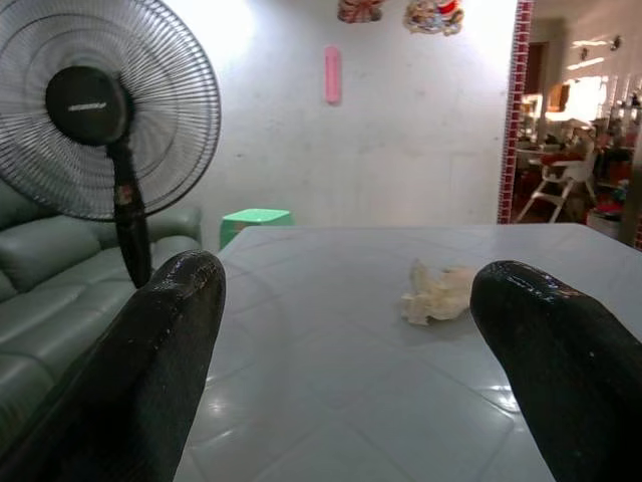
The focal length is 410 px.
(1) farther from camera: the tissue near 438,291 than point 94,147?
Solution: No.
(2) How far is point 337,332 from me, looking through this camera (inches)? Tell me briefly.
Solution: Relative to the camera, point 337,332 sits at a depth of 18.4in.
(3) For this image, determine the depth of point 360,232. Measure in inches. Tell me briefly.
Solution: Point 360,232 is at a depth of 35.9in.
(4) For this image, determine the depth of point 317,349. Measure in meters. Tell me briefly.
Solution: In this image, the depth of point 317,349 is roughly 0.431m.
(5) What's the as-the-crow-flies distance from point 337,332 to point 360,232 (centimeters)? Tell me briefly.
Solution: distance from point 337,332 to point 360,232 is roughly 46.7cm
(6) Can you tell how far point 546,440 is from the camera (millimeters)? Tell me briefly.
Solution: Seen from the camera, point 546,440 lies at a depth of 77mm.
